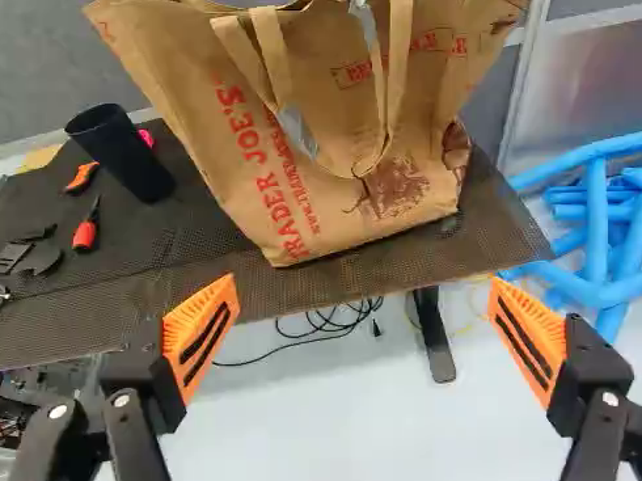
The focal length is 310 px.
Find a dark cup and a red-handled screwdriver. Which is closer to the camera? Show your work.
Dark cup: at (102, 129), depth ≈ 47.2 cm
Red-handled screwdriver: at (84, 240), depth ≈ 52.5 cm
Depths: 47.2 < 52.5
Answer: dark cup
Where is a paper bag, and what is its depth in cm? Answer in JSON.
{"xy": [312, 108], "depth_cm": 33.3}
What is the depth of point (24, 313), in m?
0.470
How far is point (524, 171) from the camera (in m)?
1.171
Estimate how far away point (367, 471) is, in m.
0.784
